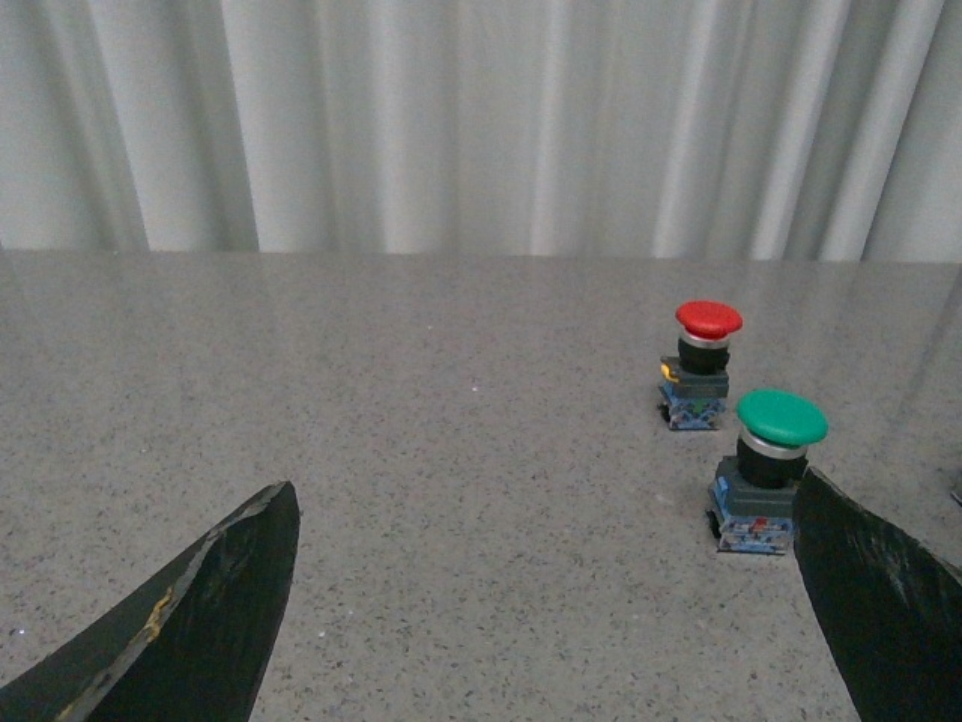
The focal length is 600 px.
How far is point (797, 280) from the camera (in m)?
0.62
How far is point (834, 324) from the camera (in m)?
0.53
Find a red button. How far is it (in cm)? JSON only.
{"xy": [707, 319], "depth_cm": 35.0}
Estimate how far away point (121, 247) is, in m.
0.72
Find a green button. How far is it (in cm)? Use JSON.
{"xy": [786, 420], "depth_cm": 26.0}
